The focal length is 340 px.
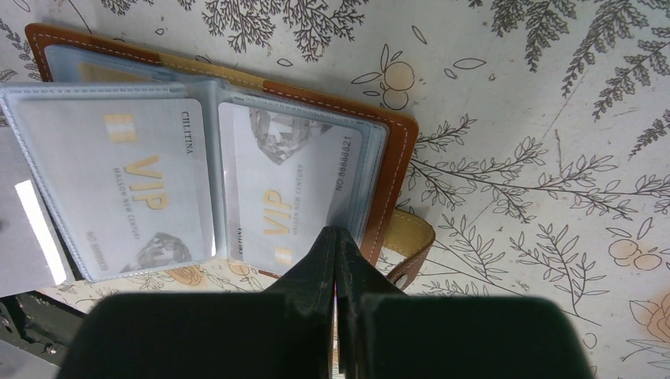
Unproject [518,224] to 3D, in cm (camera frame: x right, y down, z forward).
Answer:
(7.0, 1.2, 13.2)

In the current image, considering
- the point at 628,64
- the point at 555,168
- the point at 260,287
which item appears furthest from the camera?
the point at 260,287

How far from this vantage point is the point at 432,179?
131 mm

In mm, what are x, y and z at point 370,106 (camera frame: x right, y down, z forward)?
(11, -31, 120)

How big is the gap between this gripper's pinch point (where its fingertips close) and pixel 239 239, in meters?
0.048

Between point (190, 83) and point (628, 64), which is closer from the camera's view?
point (628, 64)

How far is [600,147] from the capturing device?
0.109 meters

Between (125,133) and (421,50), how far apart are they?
4.03 inches

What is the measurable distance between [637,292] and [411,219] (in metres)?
0.094

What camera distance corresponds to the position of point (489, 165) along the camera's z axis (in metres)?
0.122

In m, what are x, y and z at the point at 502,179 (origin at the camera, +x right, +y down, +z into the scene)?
(0.060, -0.005, 0.124)

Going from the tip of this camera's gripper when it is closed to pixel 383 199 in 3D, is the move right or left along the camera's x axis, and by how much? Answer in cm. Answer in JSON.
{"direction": "right", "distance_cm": 1.9}

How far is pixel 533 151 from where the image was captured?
0.379 ft

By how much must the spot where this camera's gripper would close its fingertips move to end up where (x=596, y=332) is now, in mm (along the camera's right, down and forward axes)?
(116, 44, 1)

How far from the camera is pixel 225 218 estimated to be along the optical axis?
0.156 m

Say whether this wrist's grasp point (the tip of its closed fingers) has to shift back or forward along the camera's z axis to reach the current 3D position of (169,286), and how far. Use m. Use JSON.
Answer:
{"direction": "forward", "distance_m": 0.071}

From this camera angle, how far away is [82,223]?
129mm

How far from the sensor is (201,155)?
0.434 ft

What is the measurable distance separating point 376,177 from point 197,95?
70mm

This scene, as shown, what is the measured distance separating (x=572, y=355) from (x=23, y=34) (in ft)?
0.685

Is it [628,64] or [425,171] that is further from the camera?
[425,171]

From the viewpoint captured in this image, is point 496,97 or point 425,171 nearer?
point 496,97

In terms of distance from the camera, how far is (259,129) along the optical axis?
125 millimetres

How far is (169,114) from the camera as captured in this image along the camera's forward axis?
0.388ft

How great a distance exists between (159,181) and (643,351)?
0.217 m

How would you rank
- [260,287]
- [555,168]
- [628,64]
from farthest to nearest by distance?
[260,287] → [555,168] → [628,64]

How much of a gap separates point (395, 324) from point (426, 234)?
11.5 cm
